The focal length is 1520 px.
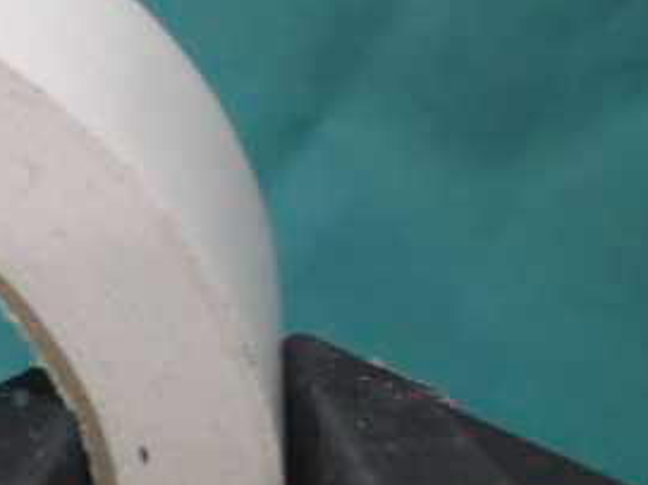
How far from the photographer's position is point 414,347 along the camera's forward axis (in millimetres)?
359

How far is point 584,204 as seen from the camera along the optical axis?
352 millimetres

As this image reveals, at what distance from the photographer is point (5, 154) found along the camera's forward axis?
113mm

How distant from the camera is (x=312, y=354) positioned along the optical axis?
5.46 inches

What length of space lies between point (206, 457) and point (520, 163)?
0.799 ft

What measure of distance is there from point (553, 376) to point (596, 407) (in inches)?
0.46

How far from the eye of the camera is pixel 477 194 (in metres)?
0.361

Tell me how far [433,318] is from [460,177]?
34mm

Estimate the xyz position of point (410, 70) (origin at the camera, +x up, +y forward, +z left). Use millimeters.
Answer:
(41, 372, -20)

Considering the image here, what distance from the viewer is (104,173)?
11.4cm

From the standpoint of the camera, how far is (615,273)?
0.346 meters

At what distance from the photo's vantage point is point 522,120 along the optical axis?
36.0 cm

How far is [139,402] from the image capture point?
0.122 metres

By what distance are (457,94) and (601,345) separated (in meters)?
0.069

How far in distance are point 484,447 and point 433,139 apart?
25.9 cm

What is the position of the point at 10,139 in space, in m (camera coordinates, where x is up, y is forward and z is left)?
(0.008, 0.112, 0.023)

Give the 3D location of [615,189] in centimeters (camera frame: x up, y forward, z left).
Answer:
(1.2, 35.0, -6.5)
